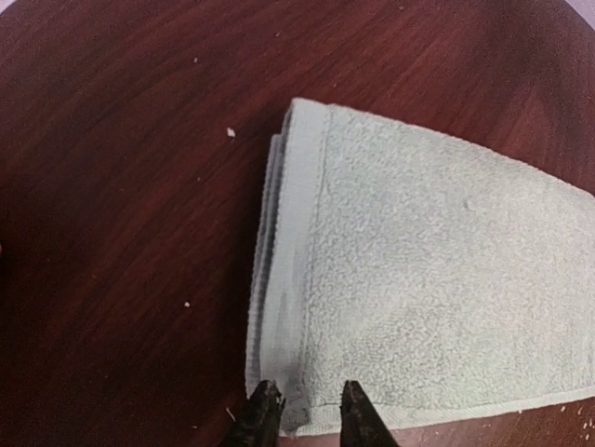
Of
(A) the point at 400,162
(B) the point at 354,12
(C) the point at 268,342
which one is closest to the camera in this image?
(C) the point at 268,342

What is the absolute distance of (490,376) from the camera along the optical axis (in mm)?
119

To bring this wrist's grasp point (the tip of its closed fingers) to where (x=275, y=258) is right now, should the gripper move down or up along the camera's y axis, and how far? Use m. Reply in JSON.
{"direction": "up", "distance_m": 0.044}

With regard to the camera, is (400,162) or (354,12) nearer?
(400,162)

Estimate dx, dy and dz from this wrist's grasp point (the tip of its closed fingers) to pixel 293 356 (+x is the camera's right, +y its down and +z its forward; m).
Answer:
(-0.005, -0.009, 0.013)

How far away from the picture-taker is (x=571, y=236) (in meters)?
0.146

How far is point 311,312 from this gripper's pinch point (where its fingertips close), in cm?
3.0

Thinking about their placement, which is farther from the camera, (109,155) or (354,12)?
(354,12)

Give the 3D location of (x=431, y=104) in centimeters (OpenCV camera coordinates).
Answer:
(7.3, -7.3, 15.9)

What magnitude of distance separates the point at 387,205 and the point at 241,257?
0.207 feet

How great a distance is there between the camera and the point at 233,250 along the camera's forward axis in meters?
0.127

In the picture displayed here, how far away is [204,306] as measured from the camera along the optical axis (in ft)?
0.396

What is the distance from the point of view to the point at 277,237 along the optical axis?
0.110m

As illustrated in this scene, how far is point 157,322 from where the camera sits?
0.116 meters

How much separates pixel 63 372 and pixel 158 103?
138mm

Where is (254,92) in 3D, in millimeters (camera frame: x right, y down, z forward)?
(-26, -70, 145)

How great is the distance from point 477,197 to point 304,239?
90 mm

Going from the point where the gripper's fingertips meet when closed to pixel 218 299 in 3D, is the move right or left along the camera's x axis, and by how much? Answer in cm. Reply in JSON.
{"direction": "left", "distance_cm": 3.7}

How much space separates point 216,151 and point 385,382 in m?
0.123

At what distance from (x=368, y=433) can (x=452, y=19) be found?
265 millimetres

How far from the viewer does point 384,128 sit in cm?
12.7

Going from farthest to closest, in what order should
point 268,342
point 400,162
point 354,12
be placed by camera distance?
point 354,12 > point 400,162 > point 268,342

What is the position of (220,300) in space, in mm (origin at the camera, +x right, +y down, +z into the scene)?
(-34, 27, 122)

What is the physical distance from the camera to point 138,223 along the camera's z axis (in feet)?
0.406

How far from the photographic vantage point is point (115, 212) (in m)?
0.123

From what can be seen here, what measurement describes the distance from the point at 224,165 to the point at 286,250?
0.174 ft
